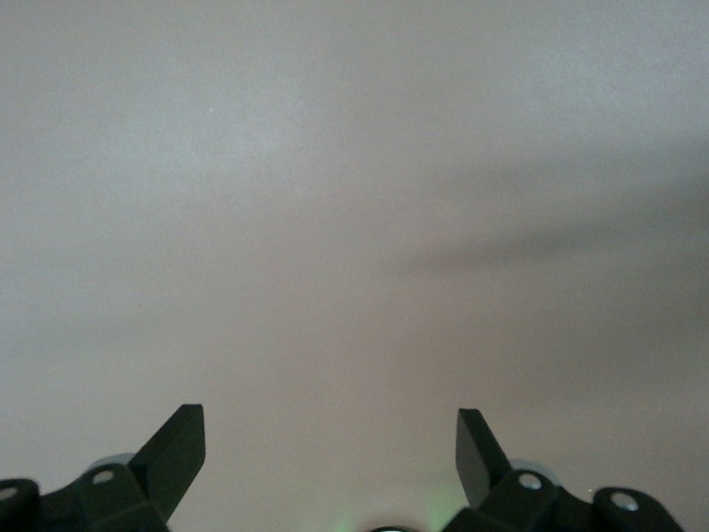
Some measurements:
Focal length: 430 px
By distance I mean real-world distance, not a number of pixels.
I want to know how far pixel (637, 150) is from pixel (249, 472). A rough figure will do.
67 centimeters
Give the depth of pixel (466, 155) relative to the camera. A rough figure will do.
51 centimeters
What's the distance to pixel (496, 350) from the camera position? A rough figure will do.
56 centimeters
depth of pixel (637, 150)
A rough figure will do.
49 centimeters
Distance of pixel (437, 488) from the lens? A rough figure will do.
62 centimeters
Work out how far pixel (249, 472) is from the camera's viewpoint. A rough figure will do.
63 centimeters
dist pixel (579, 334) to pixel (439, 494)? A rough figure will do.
31 centimeters
